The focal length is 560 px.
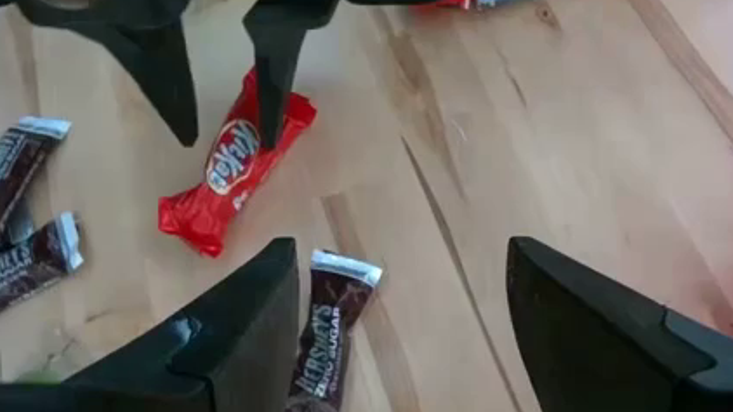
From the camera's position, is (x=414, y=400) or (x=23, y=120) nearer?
(x=414, y=400)

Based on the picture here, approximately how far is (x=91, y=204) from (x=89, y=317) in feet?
0.18

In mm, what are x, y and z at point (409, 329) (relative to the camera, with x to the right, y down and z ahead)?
(17, 49, 228)

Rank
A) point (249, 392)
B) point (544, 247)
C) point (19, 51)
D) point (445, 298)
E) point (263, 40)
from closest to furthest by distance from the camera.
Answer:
point (249, 392) < point (544, 247) < point (263, 40) < point (445, 298) < point (19, 51)

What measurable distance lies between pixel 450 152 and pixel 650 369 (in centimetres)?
18.6

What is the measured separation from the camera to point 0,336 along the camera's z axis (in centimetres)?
26.4

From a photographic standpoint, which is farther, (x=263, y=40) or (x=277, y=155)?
(x=277, y=155)

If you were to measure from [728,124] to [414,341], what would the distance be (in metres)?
0.15

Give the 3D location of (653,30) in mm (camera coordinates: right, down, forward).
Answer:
(126, -77, 244)

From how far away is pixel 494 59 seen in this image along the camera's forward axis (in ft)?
0.84

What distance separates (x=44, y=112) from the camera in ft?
0.98

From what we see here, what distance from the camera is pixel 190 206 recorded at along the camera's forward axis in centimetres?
23.9

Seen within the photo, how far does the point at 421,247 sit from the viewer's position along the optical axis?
237 millimetres

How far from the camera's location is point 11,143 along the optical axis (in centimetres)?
28.5

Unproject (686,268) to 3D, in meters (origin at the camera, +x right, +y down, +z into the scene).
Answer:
(0.120, 0.023, 0.214)

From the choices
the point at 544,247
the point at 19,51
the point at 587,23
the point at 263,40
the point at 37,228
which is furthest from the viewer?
the point at 19,51

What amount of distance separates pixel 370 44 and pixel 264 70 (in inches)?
2.90

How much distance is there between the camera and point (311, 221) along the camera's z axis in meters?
0.25

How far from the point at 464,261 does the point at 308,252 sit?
0.07m

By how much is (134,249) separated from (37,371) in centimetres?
6.7

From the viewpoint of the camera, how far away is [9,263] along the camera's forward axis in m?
0.26

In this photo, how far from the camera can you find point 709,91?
0.23 metres

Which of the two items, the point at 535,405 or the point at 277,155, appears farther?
the point at 277,155
